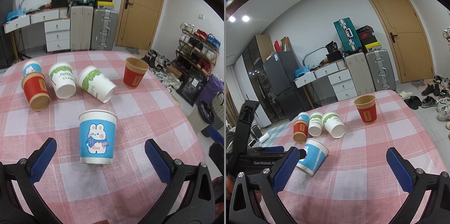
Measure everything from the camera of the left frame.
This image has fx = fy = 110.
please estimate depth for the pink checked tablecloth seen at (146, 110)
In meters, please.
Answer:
0.293 m
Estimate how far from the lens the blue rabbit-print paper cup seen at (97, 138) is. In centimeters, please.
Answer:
15.3 cm
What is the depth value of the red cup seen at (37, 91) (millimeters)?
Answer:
189 mm
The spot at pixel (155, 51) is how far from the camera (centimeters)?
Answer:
209.4 cm
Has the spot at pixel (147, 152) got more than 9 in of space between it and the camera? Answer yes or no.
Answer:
no
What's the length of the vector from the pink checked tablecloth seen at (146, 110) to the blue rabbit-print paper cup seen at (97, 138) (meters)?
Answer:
0.189 m
